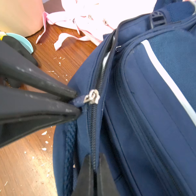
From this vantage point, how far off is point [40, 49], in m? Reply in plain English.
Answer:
Point [40, 49] is at a depth of 0.332 m.
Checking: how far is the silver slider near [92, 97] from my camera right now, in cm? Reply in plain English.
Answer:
The silver slider near [92, 97] appears at a camera distance of 10.4 cm.
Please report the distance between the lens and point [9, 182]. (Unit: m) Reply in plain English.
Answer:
Seen from the camera, point [9, 182] lies at a depth of 0.195 m.
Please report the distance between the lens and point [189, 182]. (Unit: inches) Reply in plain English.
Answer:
The range from the camera to point [189, 182] is 5.1 in.
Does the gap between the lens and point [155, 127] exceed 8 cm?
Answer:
yes
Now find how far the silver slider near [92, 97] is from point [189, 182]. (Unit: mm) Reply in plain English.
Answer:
The distance of point [189, 182] from the silver slider near [92, 97] is about 134 mm.
